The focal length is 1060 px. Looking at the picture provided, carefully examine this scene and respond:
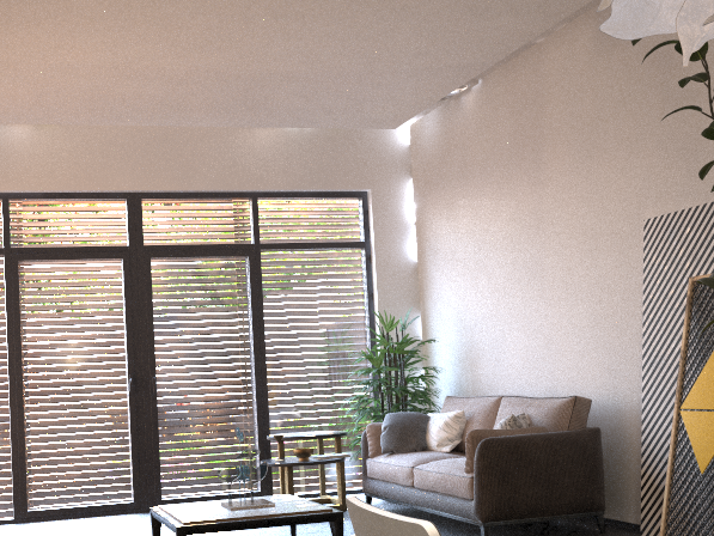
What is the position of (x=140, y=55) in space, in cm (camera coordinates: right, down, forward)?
(-150, -147, 734)

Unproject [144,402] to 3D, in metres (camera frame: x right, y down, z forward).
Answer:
(-1.93, 1.22, 9.46)

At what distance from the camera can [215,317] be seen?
9.85 m

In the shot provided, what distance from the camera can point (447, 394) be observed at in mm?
9787

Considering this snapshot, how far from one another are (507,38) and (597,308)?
1.98 metres

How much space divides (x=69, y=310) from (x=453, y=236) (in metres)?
3.52

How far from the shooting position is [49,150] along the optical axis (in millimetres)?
9347

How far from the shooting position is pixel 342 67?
314 inches

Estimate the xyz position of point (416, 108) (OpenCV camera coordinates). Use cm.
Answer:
(52, -139, 936)

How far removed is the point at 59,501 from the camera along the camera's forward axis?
919cm

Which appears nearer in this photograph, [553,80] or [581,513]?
[581,513]

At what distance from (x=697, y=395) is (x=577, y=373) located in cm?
165

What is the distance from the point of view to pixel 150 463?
30.9 feet

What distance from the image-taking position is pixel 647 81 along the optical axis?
686 centimetres

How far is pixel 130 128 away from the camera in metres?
9.61

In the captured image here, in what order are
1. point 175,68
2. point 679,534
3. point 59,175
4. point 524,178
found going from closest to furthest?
point 679,534
point 175,68
point 524,178
point 59,175

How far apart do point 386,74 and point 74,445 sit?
4249 mm

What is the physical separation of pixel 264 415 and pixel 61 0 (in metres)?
4.76

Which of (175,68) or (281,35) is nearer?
(281,35)

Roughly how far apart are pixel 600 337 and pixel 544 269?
88 centimetres

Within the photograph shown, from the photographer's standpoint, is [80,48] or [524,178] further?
[524,178]

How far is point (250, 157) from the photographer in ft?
32.7

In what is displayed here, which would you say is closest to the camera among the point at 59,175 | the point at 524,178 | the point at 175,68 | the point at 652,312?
the point at 652,312
